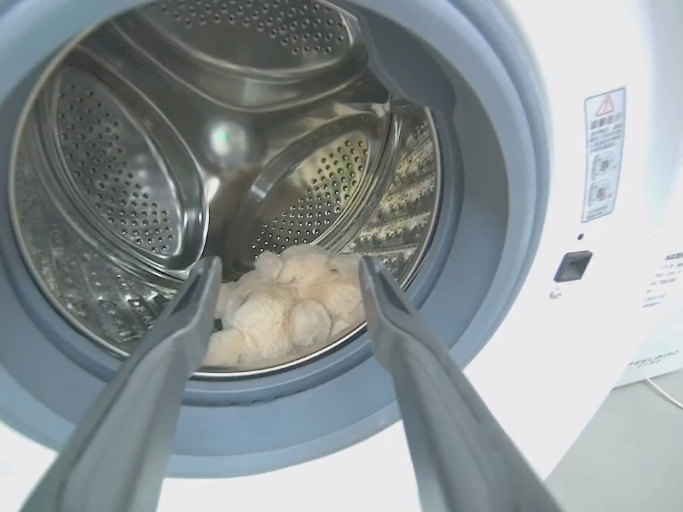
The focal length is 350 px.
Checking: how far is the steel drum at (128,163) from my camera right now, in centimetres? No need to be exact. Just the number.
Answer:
46
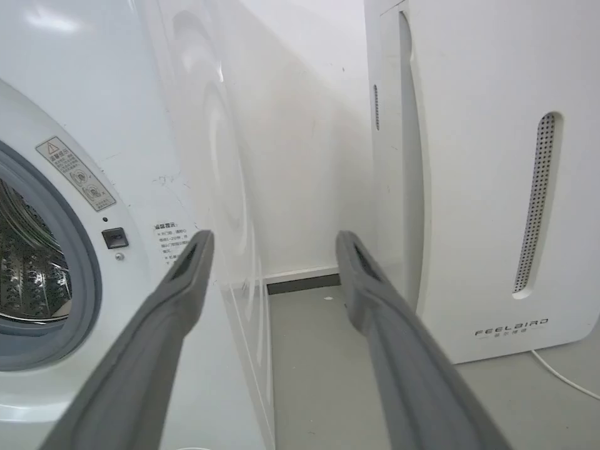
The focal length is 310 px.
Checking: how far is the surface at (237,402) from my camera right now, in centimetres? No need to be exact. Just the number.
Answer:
40
